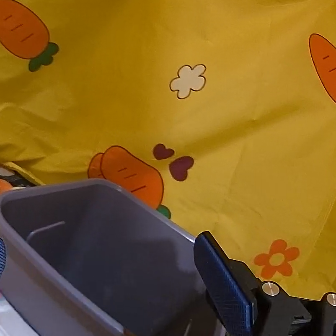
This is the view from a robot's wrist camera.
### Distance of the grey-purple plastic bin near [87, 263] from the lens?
38.7cm.

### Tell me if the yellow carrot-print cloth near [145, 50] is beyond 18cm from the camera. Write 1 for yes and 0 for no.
1

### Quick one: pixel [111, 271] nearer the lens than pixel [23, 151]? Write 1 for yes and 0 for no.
1

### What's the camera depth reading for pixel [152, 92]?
43.6cm.

